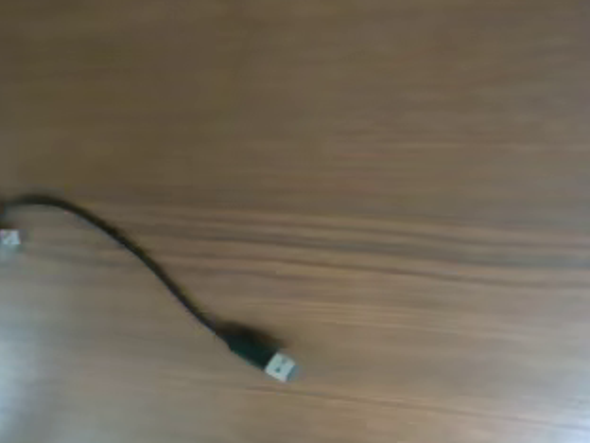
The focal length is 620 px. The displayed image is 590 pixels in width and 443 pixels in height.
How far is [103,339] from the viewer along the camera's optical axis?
1.224 ft

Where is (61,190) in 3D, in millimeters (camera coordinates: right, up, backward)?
(-144, 19, -363)

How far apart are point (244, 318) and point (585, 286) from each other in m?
0.173

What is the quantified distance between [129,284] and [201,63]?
13.7 centimetres

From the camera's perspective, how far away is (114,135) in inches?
13.81

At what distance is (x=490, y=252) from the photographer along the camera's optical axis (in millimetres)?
320

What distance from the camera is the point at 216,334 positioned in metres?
0.357

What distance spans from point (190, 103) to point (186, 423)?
0.193 metres

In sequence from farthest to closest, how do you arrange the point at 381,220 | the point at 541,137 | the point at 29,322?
the point at 29,322 → the point at 381,220 → the point at 541,137

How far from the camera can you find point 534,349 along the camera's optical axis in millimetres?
322

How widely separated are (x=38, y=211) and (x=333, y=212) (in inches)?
7.26

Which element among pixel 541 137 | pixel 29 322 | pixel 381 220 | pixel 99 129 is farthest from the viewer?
pixel 29 322

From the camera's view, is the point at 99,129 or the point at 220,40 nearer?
the point at 220,40

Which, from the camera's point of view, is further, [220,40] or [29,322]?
[29,322]

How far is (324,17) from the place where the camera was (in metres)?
0.319

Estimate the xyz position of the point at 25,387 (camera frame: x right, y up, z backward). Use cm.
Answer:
(-18.3, -11.3, -39.2)

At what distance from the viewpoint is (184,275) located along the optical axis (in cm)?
35.5

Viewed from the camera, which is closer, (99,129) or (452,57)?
(452,57)

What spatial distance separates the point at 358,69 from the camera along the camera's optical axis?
1.046 ft

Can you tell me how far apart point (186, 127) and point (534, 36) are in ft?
0.580

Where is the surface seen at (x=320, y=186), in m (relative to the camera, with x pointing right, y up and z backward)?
(0.012, 0.018, -0.331)

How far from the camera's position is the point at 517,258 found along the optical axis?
317 millimetres

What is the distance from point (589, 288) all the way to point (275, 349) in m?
0.161
